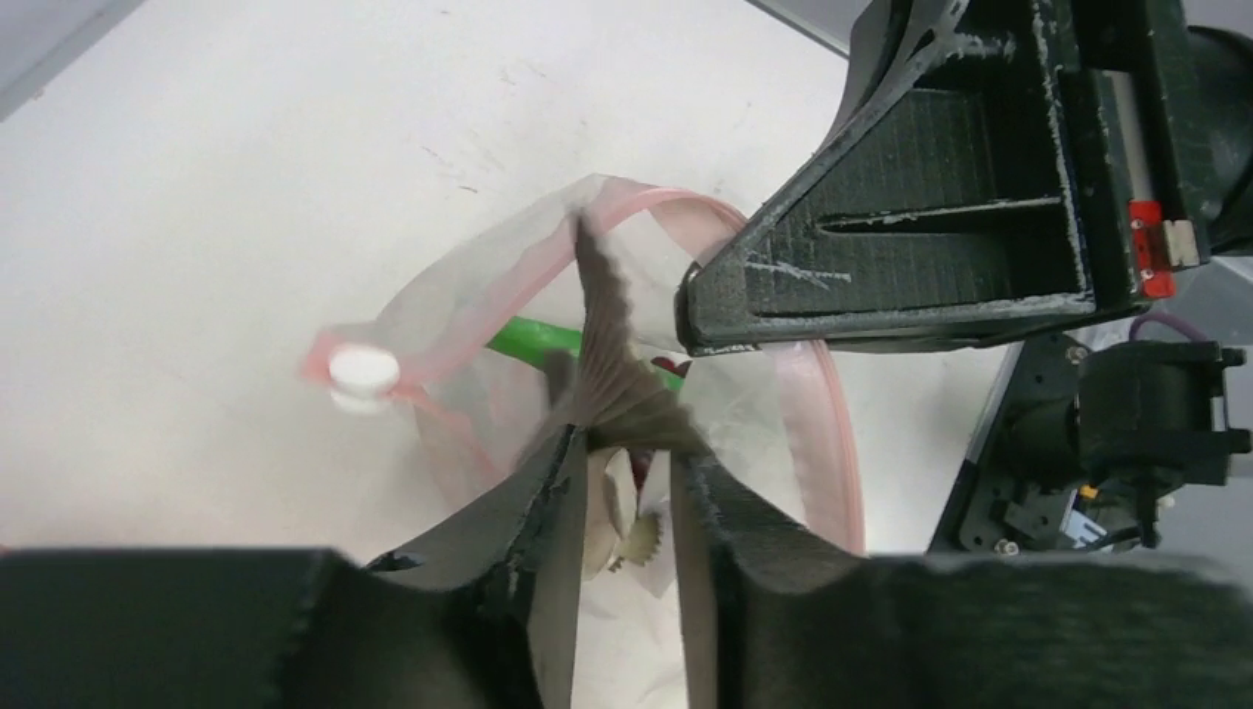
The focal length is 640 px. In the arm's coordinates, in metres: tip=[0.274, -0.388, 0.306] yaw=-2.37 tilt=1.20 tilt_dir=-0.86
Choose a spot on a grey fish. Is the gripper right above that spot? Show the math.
Grey fish: pixel (615, 414)
Going straight down, the gripper lands at: (626, 445)
Offset right in the picture ~ -0.004 m
Offset up in the picture ~ 0.005 m
Picture right, in the arm's axes = (cos(yaw), sin(yaw)) = (cos(-2.37), sin(-2.37)) = (-0.717, -0.697)
Picture up, in the arm's axes = (-sin(yaw), cos(yaw)) = (0.697, -0.717)
Move = offset right * picture right + offset up * picture up = -0.004 * (-0.717, -0.697) + 0.005 * (0.697, -0.717) = (0.006, -0.001) m
New position = tip + move = (0.274, -0.388) + (0.006, -0.001) = (0.280, -0.389) m
Distance to move = sqrt(0.006**2 + (-0.001)**2) = 0.006 m
Lined up (within 0.02 m)? 0.006 < 0.02, so yes
